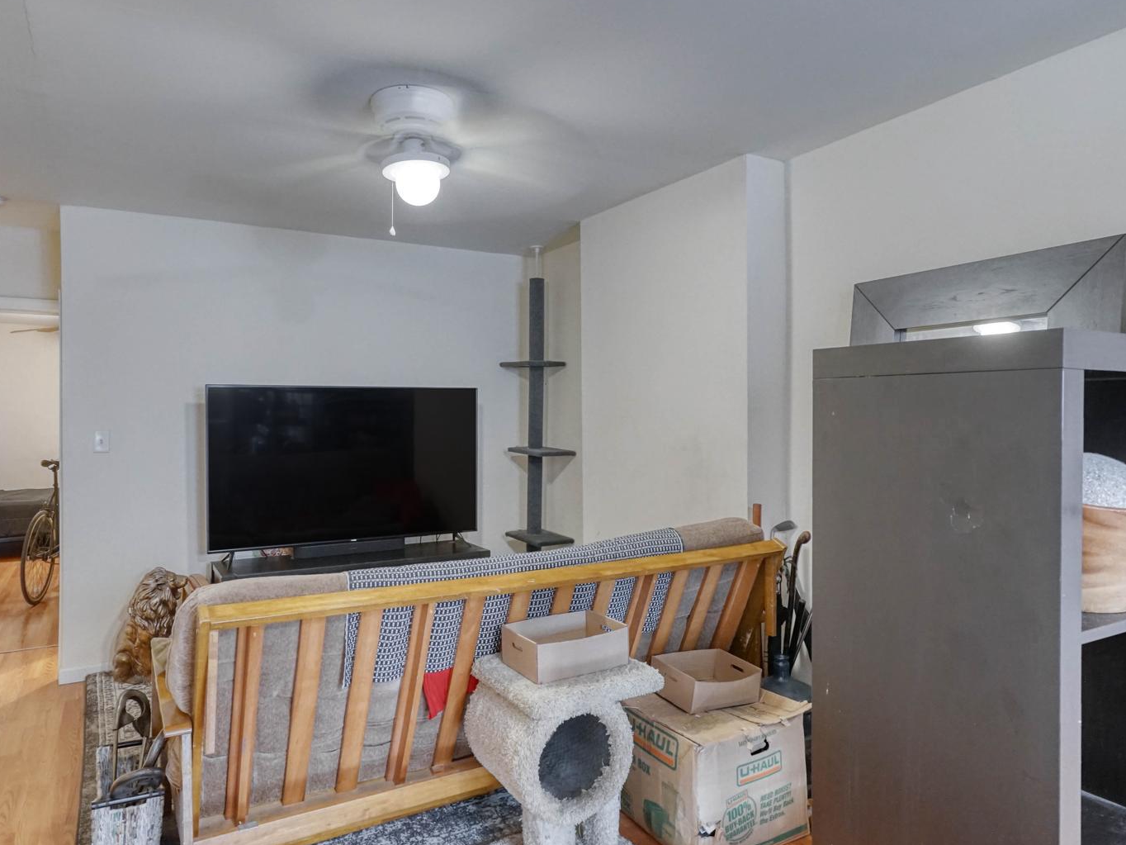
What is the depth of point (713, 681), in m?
2.560
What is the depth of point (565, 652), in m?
2.344
